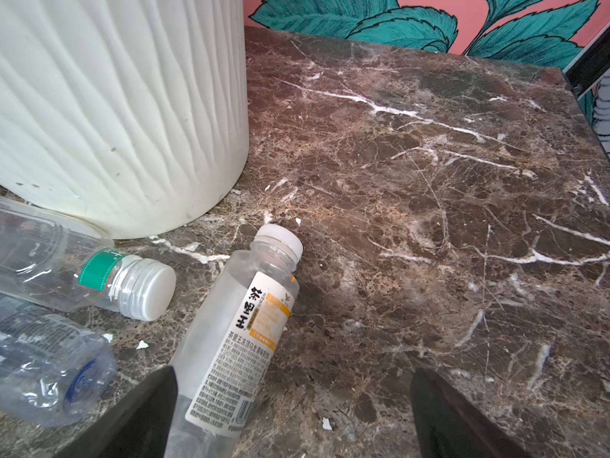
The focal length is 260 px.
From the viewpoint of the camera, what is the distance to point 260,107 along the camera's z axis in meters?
0.327

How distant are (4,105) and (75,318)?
0.511 ft

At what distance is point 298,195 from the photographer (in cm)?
26.9

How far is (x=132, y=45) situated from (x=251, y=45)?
324 millimetres

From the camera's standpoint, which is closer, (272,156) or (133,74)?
(133,74)

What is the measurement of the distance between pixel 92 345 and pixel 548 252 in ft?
1.287

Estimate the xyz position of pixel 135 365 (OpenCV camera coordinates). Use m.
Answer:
(-0.128, 0.096, 0.184)

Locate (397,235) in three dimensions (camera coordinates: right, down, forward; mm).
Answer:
(90, 6, 257)

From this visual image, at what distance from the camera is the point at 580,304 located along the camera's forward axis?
240 mm

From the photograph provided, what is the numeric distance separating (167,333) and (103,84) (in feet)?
0.533

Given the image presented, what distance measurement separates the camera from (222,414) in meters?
0.133

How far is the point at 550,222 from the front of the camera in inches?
11.02

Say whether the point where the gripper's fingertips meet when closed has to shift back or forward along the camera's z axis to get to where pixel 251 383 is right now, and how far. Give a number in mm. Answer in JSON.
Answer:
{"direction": "forward", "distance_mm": 56}

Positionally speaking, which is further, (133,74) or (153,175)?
(153,175)

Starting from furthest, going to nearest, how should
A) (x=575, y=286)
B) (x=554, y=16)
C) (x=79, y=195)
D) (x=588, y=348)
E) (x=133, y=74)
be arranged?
(x=554, y=16) > (x=575, y=286) > (x=588, y=348) > (x=79, y=195) > (x=133, y=74)

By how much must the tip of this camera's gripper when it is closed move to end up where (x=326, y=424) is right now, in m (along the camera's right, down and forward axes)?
(0.021, 0.077, 0.087)

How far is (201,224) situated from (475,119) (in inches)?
14.21

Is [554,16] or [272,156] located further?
[554,16]

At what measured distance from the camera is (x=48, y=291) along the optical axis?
0.525 ft

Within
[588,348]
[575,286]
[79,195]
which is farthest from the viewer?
[575,286]

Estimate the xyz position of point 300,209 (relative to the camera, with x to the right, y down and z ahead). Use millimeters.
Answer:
(-5, -18, 261)

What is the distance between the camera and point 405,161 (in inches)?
11.96

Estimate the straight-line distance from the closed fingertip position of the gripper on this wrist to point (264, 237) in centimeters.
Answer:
11.1

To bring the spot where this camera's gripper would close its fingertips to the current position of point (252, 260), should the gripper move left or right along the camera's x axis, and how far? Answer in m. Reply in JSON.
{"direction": "left", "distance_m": 0.030}

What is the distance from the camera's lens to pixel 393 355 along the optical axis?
0.205 meters

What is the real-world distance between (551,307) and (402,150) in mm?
198

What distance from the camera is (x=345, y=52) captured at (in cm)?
39.6
